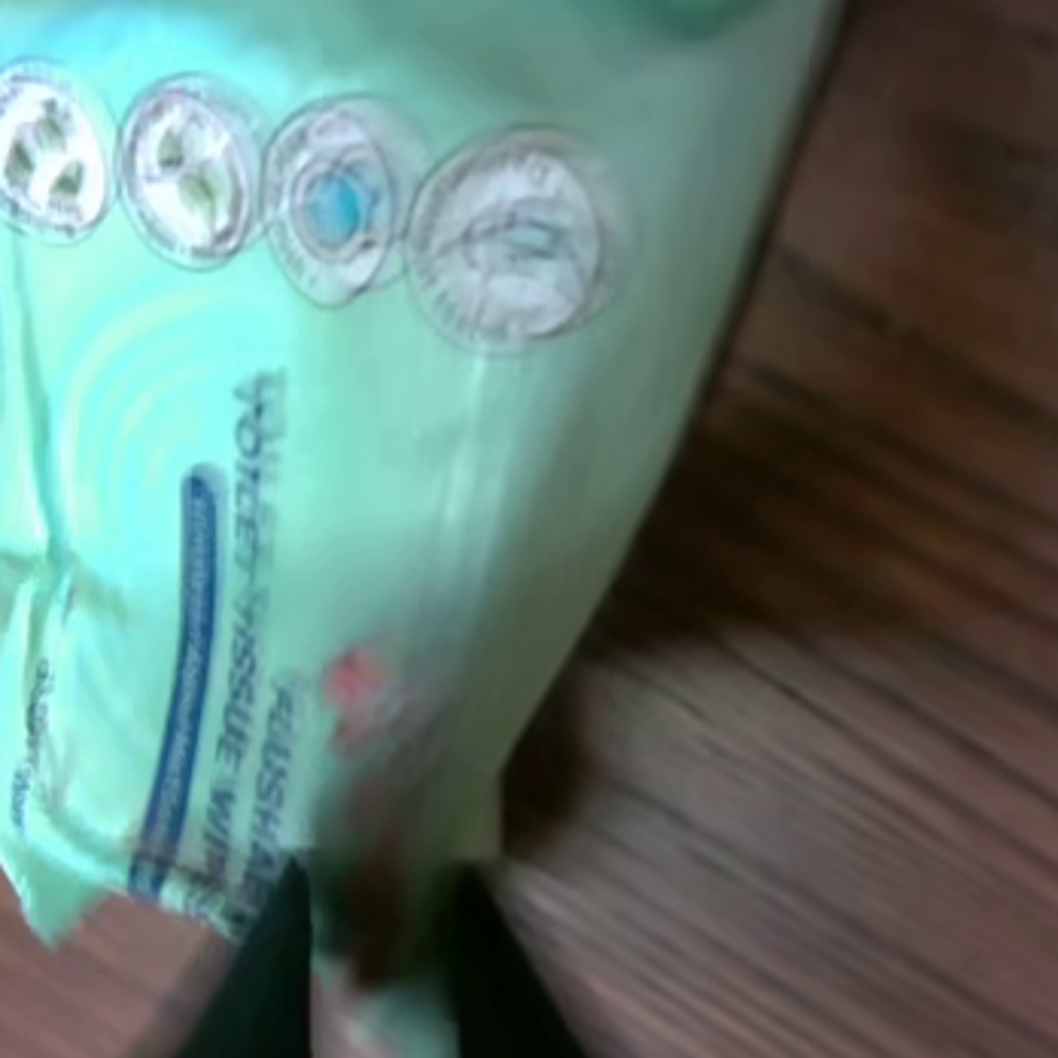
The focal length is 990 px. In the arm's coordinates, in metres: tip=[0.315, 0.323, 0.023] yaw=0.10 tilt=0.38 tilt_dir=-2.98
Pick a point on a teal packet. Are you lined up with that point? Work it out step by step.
Teal packet: at (363, 226)
Going straight down, the gripper lands at: (500, 736)
Offset right in the picture ~ -0.008 m
Offset up in the picture ~ 0.061 m
Picture right, in the arm's axes = (cos(yaw), sin(yaw)) = (cos(0.10), sin(0.10)) = (0.995, 0.100)
Picture up, in the arm's axes = (-sin(yaw), cos(yaw)) = (-0.100, 0.995)
Move = offset right * picture right + offset up * picture up = -0.008 * (0.995, 0.100) + 0.061 * (-0.100, 0.995) = (-0.014, 0.060) m
New position = tip + move = (0.315, 0.323) + (-0.014, 0.060) = (0.301, 0.383) m
Distance to move = sqrt((-0.014)**2 + 0.060**2) = 0.062 m
Lined up (within 0.02 m)? 0.062 >= 0.02, so no
